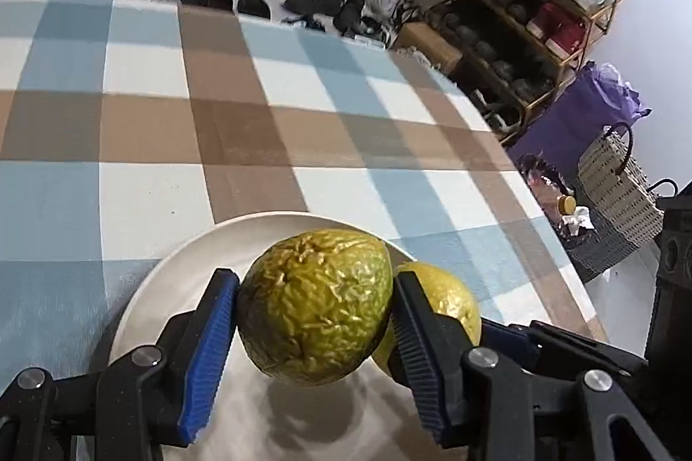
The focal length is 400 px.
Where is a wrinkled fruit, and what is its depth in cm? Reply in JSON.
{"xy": [316, 295], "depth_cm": 9.9}
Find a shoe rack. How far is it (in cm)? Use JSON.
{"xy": [598, 21], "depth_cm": 117.0}
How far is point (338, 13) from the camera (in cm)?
155.9
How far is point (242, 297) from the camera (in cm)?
11.0
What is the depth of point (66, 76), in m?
0.246
